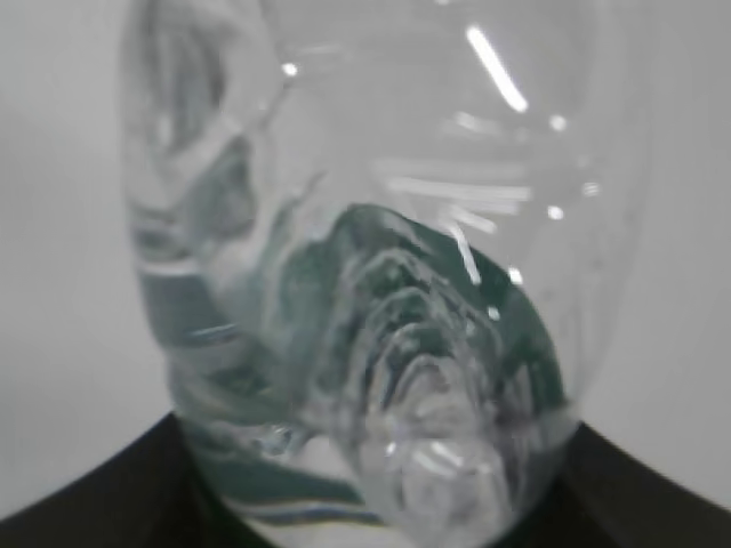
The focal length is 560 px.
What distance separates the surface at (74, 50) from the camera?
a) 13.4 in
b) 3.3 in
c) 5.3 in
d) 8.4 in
a
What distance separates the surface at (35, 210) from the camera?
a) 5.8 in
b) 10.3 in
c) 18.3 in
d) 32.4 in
b
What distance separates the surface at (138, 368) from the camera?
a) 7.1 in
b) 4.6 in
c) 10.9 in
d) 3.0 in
c
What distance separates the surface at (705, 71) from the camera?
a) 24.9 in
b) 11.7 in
b
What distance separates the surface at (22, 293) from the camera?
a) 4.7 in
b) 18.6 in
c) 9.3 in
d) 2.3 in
c
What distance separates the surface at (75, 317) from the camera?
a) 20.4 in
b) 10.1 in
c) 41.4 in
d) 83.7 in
b
